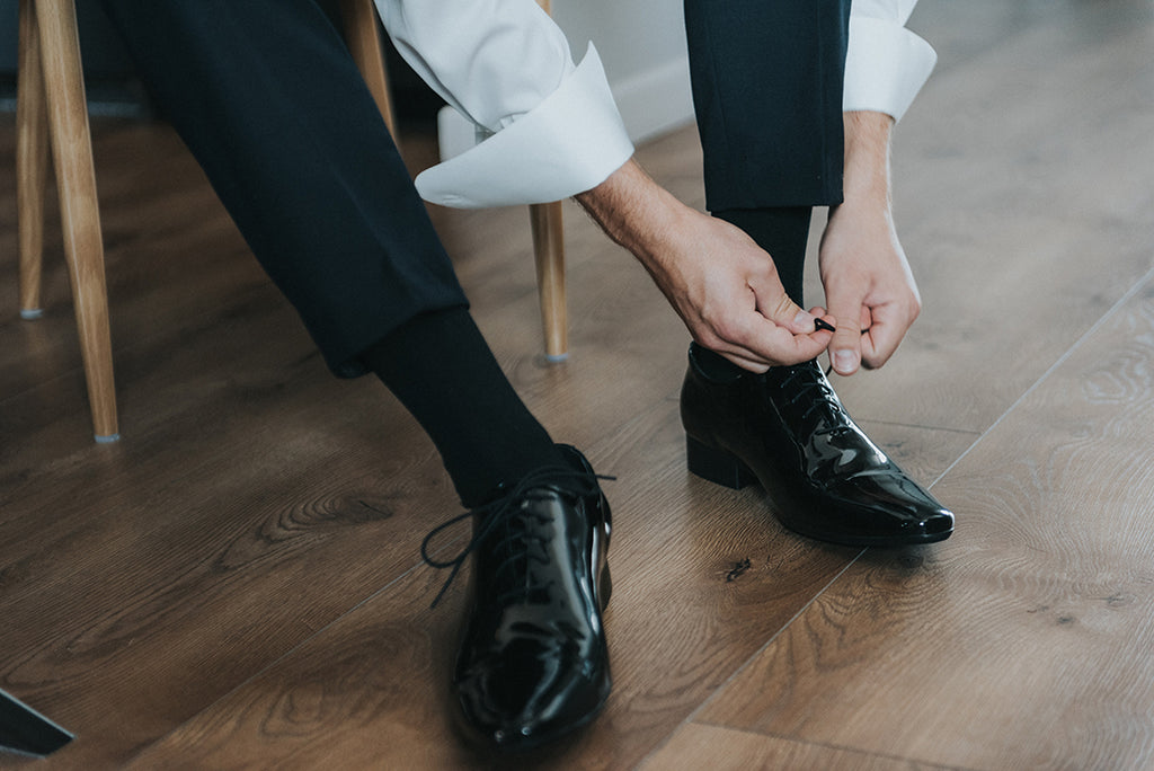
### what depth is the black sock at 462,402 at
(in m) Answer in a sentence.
The black sock at 462,402 lies at roughly 1.237 m from the camera.

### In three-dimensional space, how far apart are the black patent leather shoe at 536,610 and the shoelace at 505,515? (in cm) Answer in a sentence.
The black patent leather shoe at 536,610 and the shoelace at 505,515 are 8.3 cm apart.

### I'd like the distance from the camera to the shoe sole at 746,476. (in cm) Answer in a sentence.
The shoe sole at 746,476 sits 144.1 cm from the camera.

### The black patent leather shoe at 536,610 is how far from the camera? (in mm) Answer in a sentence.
In camera coordinates, the black patent leather shoe at 536,610 has a depth of 1181 mm.

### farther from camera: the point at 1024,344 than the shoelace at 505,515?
yes

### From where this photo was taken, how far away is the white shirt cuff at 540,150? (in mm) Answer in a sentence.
The camera sees the white shirt cuff at 540,150 at a depth of 1308 mm.

